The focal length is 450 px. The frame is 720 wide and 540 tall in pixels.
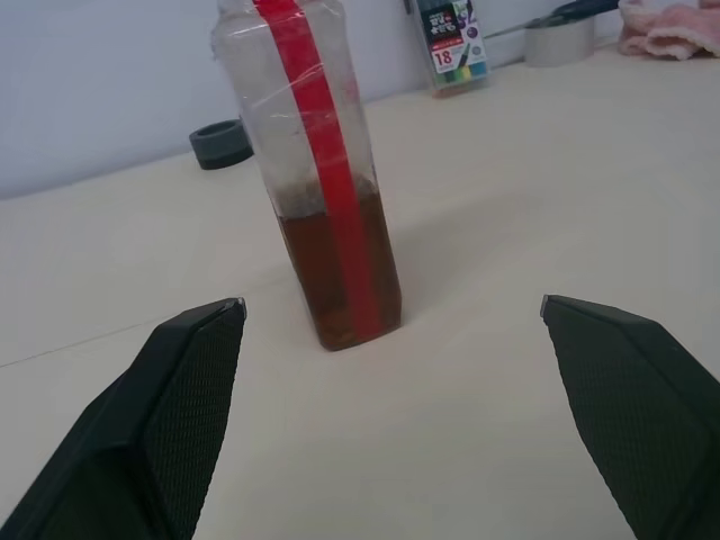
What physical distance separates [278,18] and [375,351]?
5.18 inches

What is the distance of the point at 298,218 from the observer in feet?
0.555

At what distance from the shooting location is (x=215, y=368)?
0.083 metres

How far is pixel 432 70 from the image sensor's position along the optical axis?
1.738 feet

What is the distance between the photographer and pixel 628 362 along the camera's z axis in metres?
0.071

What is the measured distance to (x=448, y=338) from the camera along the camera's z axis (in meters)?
0.193

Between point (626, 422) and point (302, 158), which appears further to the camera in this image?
point (302, 158)

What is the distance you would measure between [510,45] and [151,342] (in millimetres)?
669

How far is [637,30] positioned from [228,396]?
24.57 inches

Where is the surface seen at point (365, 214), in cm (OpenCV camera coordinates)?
(0.2, -2.2, 17.2)

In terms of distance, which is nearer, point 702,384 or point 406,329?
point 702,384

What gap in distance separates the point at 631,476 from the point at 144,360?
8.0 centimetres

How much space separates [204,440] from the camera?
76 millimetres

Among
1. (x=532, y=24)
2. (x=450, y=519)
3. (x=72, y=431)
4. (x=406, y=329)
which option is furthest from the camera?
(x=532, y=24)

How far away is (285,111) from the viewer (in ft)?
0.482

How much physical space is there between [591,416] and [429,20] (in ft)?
1.788

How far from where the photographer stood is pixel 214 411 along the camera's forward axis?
0.081m

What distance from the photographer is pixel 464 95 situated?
53.5 centimetres

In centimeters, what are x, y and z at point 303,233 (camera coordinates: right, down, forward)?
(-2.2, -1.5, 17.2)

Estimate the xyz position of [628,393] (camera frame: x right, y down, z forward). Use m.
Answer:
(0.043, 0.020, 0.072)

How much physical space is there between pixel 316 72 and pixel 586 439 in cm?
12.7

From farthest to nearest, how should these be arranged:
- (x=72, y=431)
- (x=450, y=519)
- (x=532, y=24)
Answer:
(x=532, y=24) > (x=450, y=519) > (x=72, y=431)
